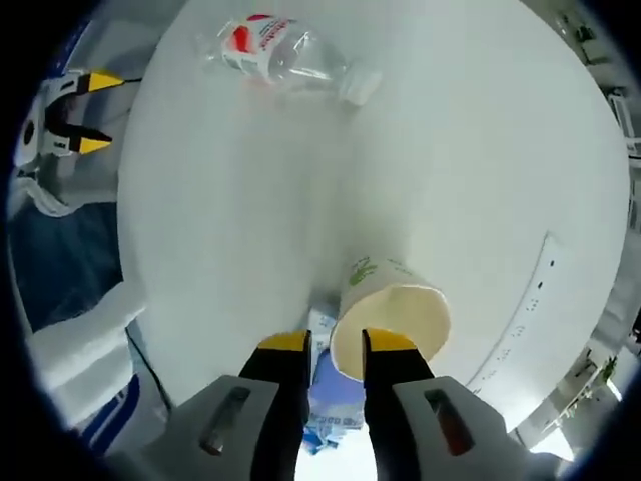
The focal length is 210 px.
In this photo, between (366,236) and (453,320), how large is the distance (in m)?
0.133

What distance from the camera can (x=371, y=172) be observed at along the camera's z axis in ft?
0.520

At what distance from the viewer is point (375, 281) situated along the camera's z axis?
10.4cm

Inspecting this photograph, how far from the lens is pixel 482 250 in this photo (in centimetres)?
16.5

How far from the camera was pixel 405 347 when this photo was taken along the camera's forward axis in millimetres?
82

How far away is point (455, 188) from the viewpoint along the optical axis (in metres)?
0.156

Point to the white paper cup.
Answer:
(393, 313)

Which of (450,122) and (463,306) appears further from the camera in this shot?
(463,306)

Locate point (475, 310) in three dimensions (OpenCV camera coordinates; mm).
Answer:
(153, 82, 179)

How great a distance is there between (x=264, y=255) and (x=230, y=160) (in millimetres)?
89

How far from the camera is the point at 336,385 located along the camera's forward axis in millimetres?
193

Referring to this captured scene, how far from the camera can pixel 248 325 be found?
19.7 cm

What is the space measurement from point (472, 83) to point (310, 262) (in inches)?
9.14

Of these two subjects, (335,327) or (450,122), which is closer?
(335,327)

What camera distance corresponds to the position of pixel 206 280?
0.620ft

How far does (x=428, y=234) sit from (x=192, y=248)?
225 mm

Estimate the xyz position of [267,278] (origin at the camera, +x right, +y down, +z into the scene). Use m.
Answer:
(-0.059, 0.040, 0.183)

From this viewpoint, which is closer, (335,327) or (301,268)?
(335,327)
